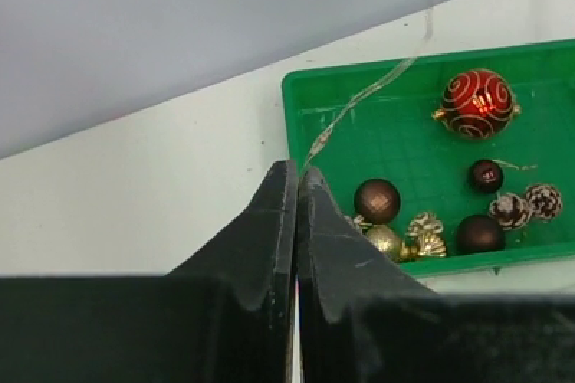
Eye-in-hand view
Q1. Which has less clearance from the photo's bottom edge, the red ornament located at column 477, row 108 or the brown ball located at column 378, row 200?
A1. the brown ball

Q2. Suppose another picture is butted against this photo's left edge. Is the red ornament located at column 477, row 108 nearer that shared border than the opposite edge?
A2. no

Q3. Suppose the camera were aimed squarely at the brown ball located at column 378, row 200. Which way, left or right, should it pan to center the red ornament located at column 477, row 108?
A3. right

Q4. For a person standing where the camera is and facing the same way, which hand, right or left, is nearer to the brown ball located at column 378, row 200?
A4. right

